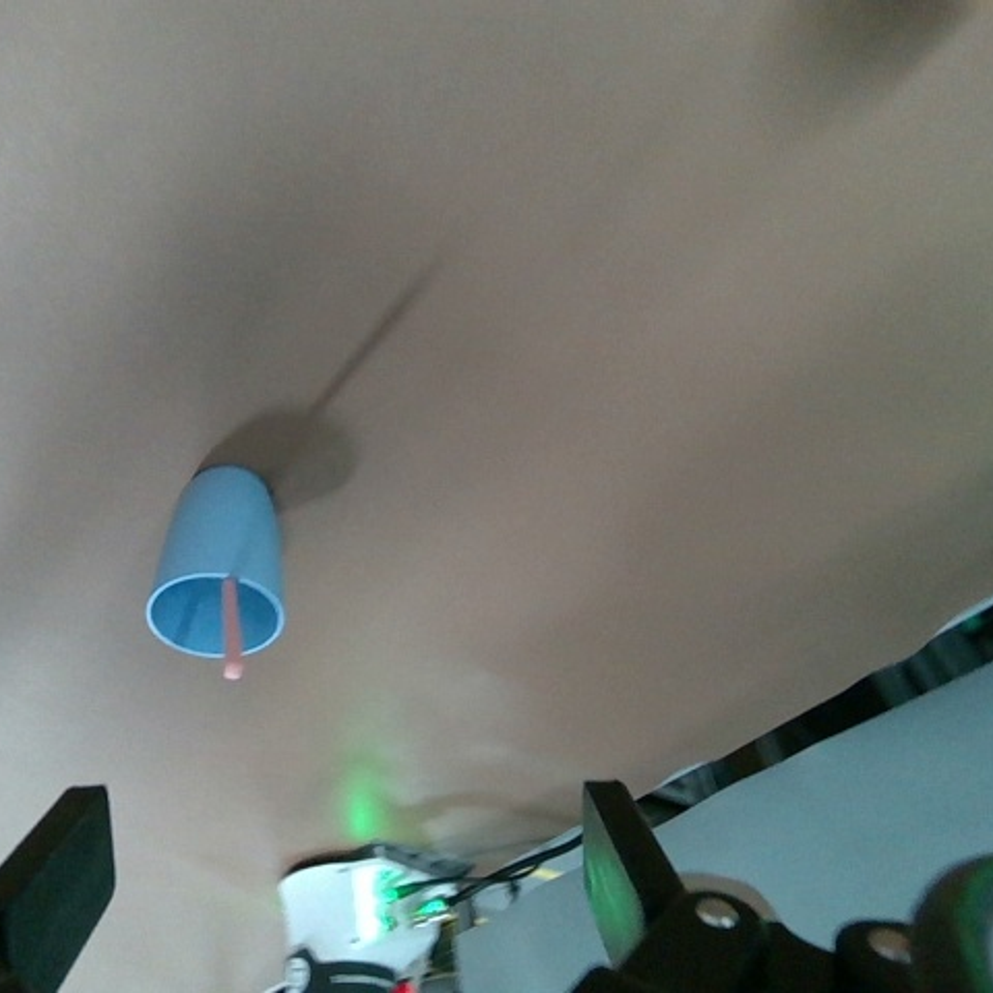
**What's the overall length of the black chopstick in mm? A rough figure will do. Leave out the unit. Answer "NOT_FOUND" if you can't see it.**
NOT_FOUND

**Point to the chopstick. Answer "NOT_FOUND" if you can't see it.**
x=234, y=627

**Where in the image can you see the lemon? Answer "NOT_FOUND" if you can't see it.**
NOT_FOUND

